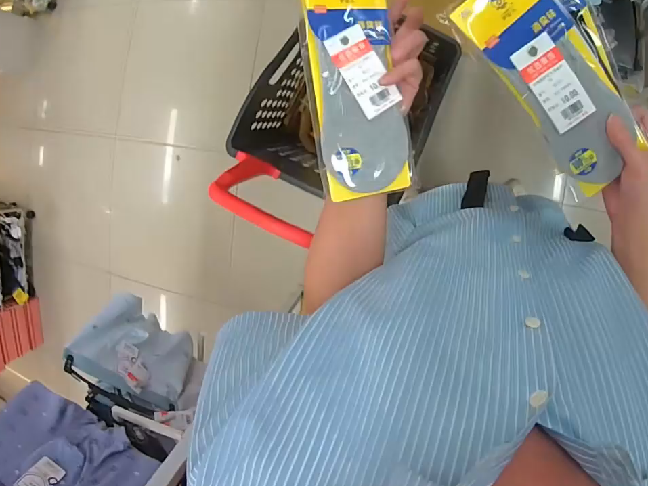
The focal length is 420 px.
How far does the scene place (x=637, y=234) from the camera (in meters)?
0.336

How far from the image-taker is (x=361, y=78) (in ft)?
1.263

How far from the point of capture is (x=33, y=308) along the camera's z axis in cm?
184.9

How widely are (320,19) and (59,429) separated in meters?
0.755

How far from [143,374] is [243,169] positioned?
51.8 cm

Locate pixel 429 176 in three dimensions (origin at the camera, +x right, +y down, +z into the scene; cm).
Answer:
(36.3, -22.6, 139.8)

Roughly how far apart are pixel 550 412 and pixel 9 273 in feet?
7.493

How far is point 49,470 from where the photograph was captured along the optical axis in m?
0.491

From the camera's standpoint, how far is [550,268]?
343 mm

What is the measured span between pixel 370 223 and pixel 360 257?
1.49 inches

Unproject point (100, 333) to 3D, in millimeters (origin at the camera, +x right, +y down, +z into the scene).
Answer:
(-480, 205, 791)

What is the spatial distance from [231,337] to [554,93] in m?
0.376

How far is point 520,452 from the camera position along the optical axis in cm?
17.7

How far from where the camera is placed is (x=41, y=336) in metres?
1.849

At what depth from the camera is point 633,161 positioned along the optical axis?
318mm

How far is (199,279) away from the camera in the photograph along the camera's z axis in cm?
176.4

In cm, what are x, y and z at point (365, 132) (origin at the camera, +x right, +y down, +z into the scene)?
(4.1, -10.9, 39.9)

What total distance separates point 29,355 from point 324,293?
7.042ft
